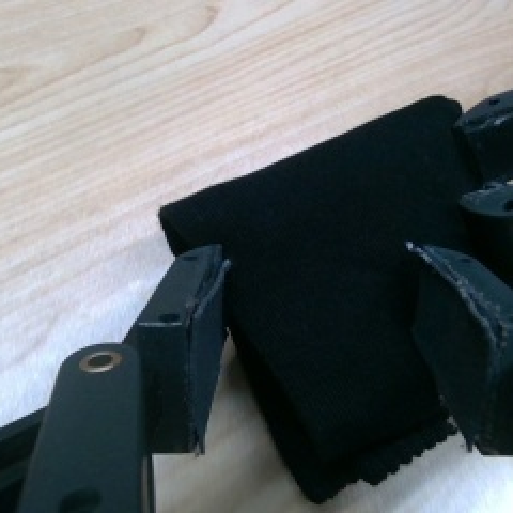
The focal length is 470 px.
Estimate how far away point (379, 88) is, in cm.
18.1
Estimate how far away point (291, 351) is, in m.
0.091
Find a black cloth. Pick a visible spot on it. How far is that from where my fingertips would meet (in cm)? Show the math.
Where the fingertips would meet: pixel (315, 287), depth ≈ 11.4 cm
Black cloth: pixel (311, 221), depth ≈ 10.1 cm
Forward = object depth − fingertip depth = 10.1 − 11.4 = -1.3 cm
Right of the fingertips ≈ -0.2 cm
Down from the fingertips ≈ -1.5 cm
Distance = √(forward² + right² + down²) = √((-1.3)² + (-0.2)² + (-1.5)²) = 2.0 cm
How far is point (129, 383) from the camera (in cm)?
6.2
